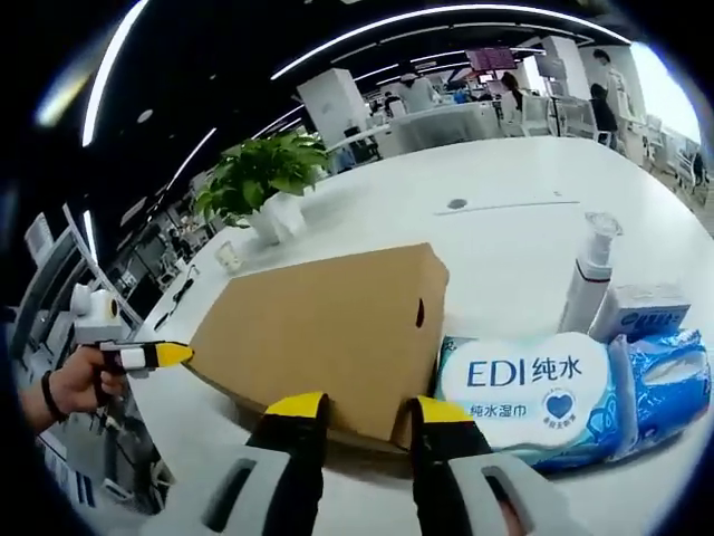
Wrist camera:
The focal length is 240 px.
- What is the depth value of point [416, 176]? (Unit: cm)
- Approx. 60.5 cm
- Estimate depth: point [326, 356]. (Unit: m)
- Approx. 0.141 m
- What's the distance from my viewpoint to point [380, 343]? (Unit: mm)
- Approx. 133 mm
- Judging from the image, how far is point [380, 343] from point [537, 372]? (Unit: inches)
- Approx. 3.8 in
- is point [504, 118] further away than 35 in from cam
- Yes
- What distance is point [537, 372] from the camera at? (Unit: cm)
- Approx. 10.4 cm
